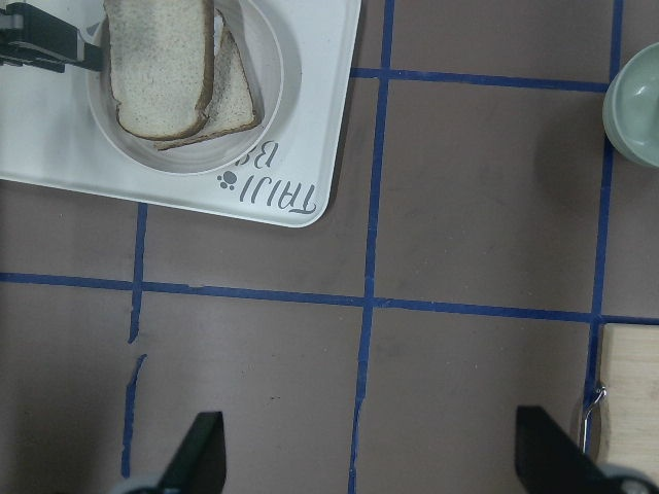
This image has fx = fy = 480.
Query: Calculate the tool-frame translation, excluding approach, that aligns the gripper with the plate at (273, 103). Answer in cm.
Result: 7.4 centimetres to the left, 17.7 centimetres up
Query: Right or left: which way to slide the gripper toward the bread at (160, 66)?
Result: left
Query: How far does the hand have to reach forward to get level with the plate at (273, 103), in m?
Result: 0.358 metres
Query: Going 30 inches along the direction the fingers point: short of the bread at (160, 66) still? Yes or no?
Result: no
